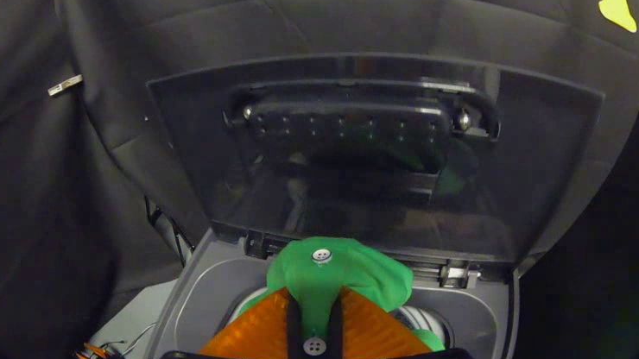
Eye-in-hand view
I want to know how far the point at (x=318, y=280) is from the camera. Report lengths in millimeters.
Depth: 142 mm.
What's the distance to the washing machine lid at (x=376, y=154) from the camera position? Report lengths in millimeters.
It's about 187 mm away.
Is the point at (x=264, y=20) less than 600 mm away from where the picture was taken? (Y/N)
Y
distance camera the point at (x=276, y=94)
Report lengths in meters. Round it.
That's 0.18 m.
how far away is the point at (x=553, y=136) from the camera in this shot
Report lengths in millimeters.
That's 141 mm.
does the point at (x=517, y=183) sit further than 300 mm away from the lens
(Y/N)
N
